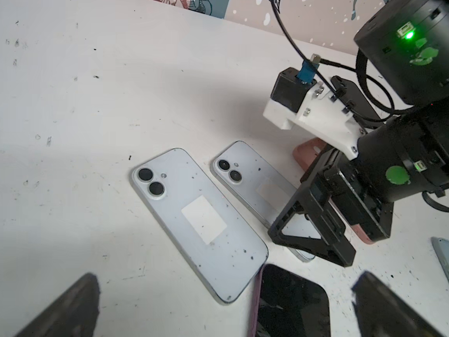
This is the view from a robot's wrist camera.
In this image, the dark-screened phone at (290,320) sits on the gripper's right.
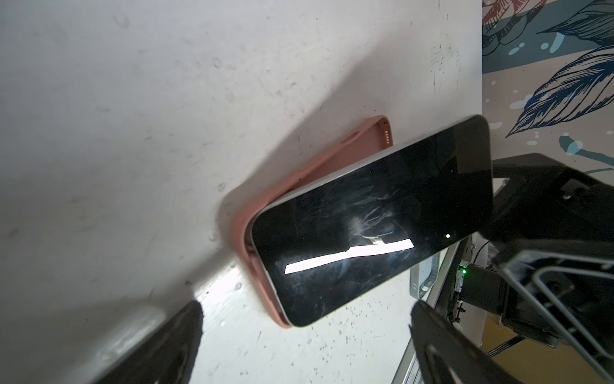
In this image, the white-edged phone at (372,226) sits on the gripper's right.
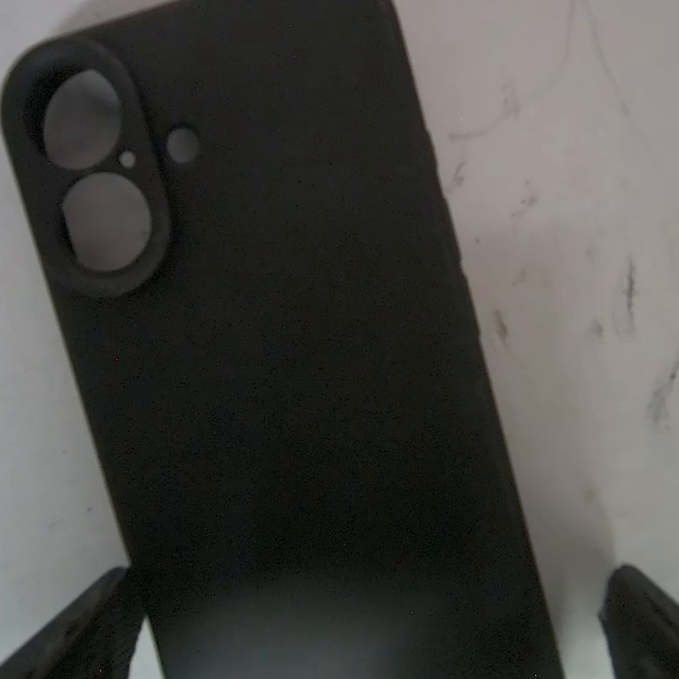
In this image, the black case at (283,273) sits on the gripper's left.
